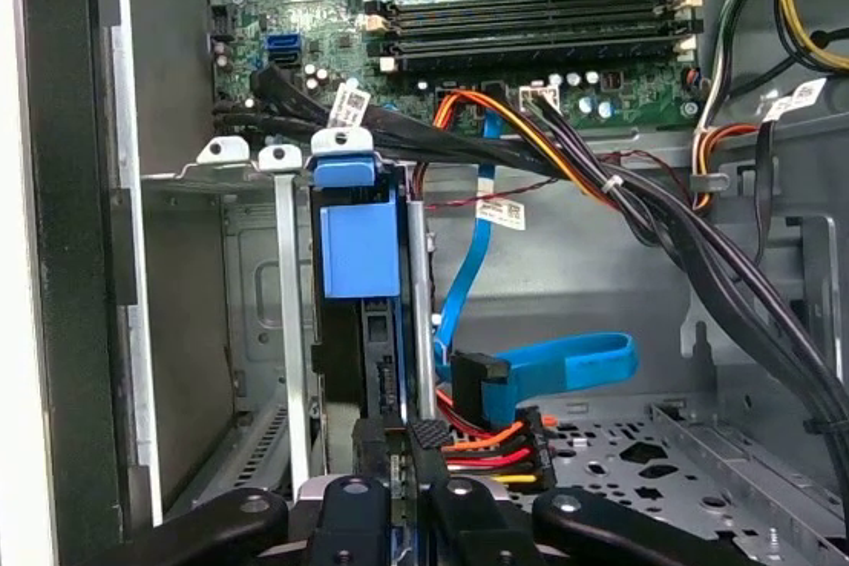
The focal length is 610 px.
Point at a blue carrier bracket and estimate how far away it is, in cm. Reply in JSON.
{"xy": [495, 382], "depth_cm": 18.7}
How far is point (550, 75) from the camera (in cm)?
29.8
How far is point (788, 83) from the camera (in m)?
0.30
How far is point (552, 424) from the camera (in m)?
0.31
